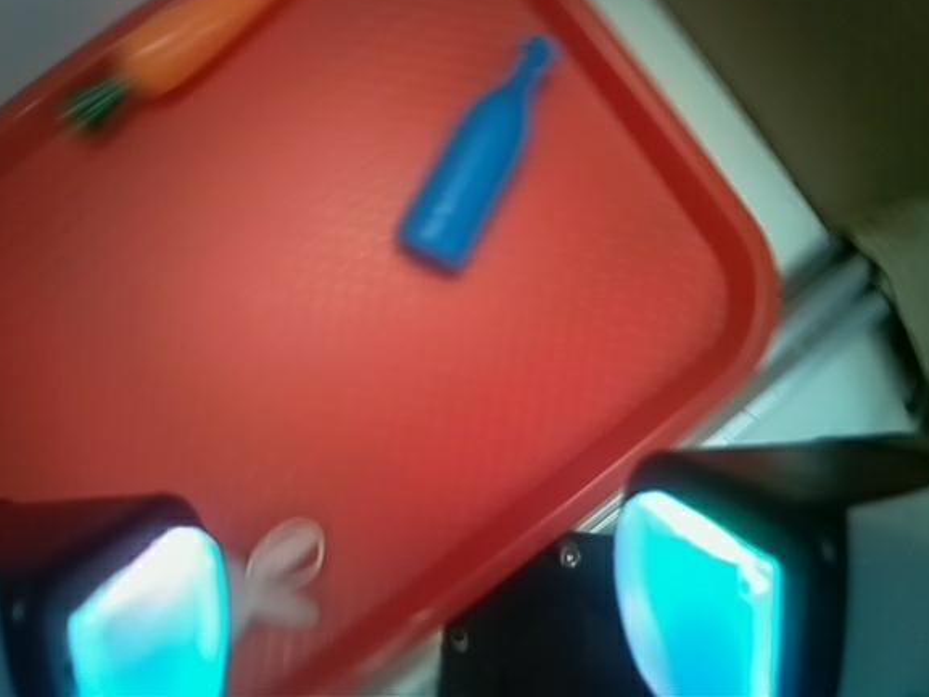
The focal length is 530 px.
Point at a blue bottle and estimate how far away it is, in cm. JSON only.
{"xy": [475, 163], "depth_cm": 23.1}
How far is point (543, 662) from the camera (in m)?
0.209
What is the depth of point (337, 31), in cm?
25.6
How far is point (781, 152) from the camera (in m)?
0.258
